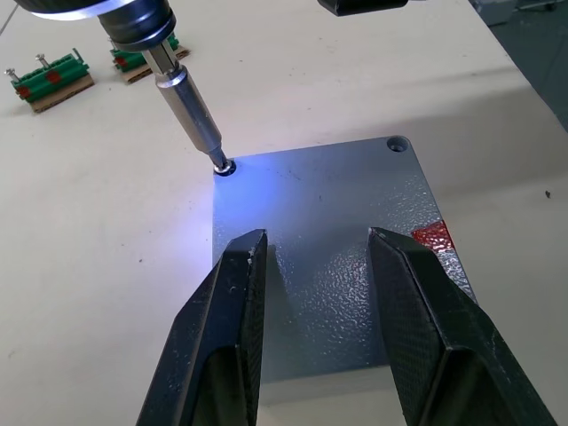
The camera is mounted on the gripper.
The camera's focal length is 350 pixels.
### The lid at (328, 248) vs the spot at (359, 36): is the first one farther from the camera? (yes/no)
no

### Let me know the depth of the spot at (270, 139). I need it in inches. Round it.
8 in

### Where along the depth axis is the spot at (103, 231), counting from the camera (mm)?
181 mm

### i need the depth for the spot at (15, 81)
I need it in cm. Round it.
23 cm

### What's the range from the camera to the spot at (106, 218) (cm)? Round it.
19 cm

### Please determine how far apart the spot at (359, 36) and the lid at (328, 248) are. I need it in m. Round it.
0.21 m

